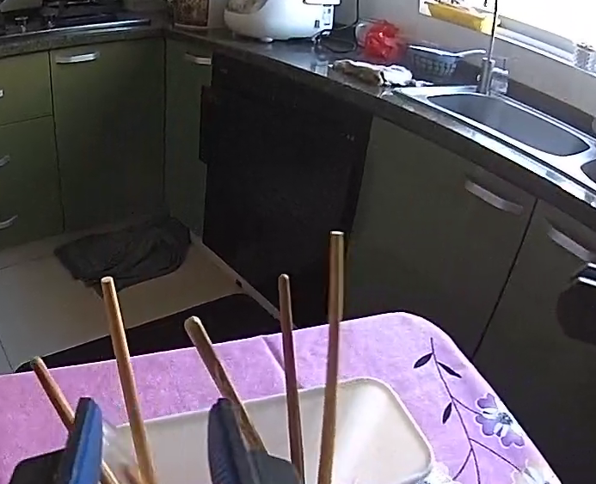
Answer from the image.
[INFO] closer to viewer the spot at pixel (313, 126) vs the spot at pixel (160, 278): The spot at pixel (313, 126)
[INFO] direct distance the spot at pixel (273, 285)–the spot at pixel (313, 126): 0.53 metres
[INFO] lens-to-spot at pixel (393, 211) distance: 1.13 metres
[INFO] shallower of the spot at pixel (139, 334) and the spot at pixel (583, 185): The spot at pixel (583, 185)
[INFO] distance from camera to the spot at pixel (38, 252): 1.75 metres
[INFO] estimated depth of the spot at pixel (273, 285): 1.56 metres
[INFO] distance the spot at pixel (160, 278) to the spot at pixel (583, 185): 1.35 metres
